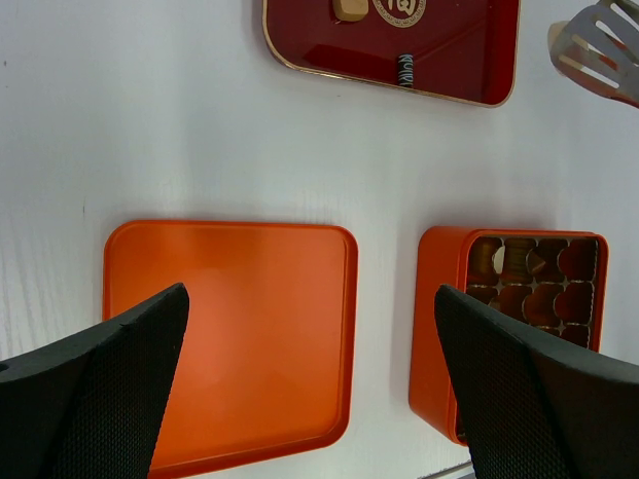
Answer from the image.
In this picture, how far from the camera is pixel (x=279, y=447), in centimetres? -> That's 32.4cm.
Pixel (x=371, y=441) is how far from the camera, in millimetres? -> Roughly 363mm.
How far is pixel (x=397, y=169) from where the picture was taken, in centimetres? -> Approximately 35.1cm.
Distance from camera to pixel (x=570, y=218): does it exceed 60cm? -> No
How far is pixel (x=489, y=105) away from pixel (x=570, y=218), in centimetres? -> Roughly 18.2cm.
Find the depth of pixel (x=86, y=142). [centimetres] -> It's 25.6cm away.
